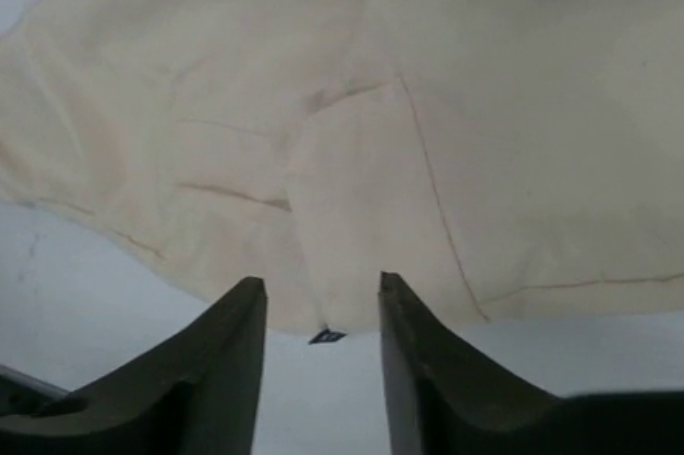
the dark tag at 328,335 along-axis offset from the gripper tips:
5.6 cm
the trousers at 542,65 along-axis offset from the gripper tips:
8.9 cm
hand lateral shift for the trousers at 542,65:
7.3 cm right
